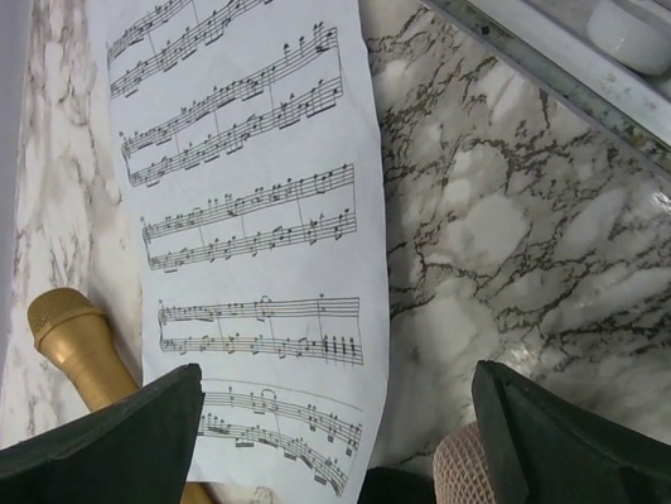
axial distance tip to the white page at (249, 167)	0.123m
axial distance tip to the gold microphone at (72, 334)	0.124m
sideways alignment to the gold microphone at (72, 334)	Left 0.193m
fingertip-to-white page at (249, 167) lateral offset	Left 0.047m
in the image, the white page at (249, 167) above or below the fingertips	Above
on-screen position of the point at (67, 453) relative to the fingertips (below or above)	Below
